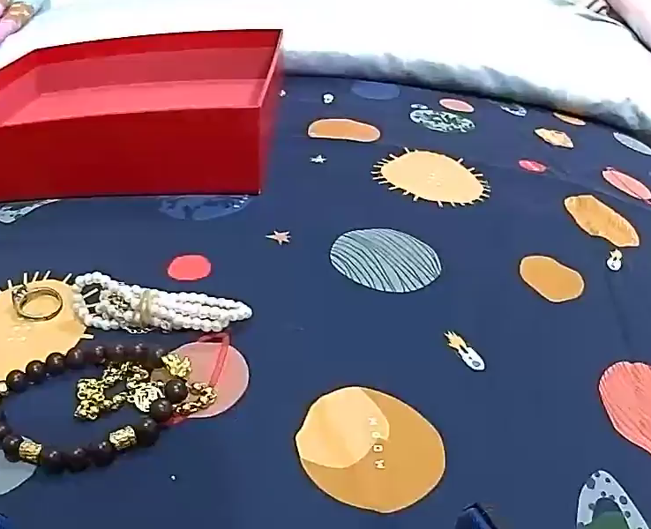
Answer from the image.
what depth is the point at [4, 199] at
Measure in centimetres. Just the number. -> 28
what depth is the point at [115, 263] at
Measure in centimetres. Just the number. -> 23
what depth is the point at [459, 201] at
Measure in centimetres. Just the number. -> 30
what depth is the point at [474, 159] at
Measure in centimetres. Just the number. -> 35
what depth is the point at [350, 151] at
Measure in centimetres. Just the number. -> 35
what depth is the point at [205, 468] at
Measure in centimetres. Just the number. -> 15
